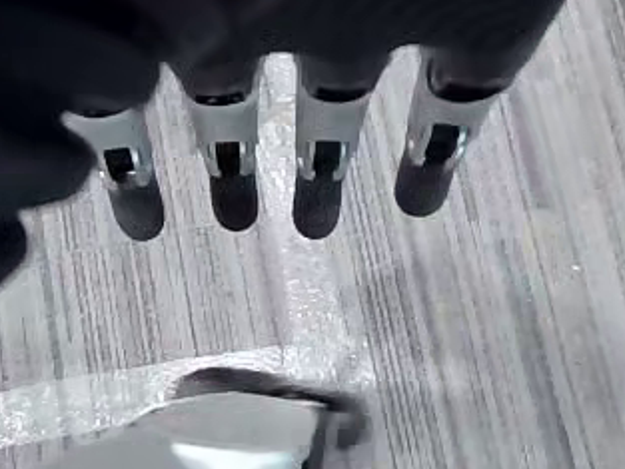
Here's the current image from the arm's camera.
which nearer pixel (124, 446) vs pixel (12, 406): Pixel (124, 446).
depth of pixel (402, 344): 23 in.
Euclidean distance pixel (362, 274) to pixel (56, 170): 21 in.
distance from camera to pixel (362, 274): 24 in.
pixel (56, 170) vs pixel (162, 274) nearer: Pixel (56, 170).
